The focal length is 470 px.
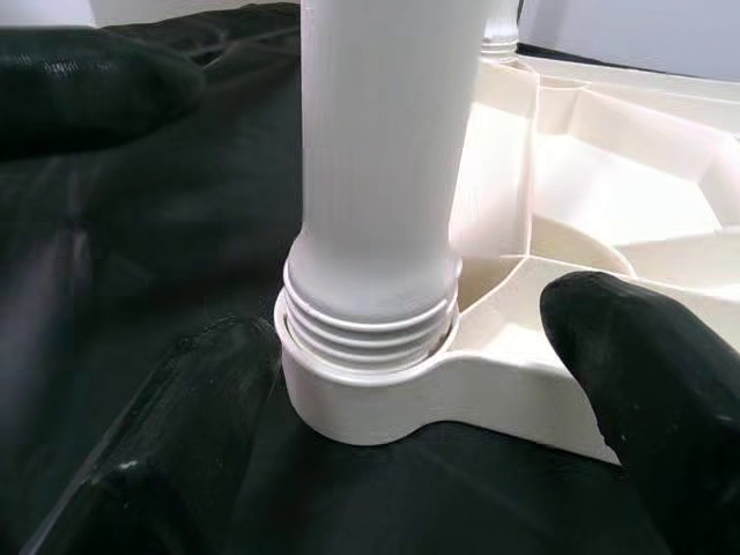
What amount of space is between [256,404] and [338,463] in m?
0.058

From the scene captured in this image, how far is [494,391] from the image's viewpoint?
0.423 ft

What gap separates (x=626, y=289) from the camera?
0.081 meters

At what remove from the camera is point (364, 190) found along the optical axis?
91 mm

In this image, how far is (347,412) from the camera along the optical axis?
12.4 cm

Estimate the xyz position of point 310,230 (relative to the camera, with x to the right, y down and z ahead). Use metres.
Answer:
(-0.014, -0.009, 0.105)

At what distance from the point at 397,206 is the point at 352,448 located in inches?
3.02

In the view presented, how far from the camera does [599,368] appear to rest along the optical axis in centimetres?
8.2

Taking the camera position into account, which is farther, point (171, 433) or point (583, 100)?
point (583, 100)

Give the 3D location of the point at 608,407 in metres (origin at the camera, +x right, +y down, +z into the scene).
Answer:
(0.040, 0.023, 0.080)

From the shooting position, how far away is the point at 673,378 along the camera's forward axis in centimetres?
6.4

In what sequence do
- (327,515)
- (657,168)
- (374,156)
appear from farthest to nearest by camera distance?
(657,168) → (327,515) → (374,156)

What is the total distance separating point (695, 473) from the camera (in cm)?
6.0

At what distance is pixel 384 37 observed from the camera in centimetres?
7.2

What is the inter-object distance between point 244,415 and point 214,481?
0.46 inches

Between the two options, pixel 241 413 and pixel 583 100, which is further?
pixel 583 100

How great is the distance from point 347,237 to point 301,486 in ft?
0.232
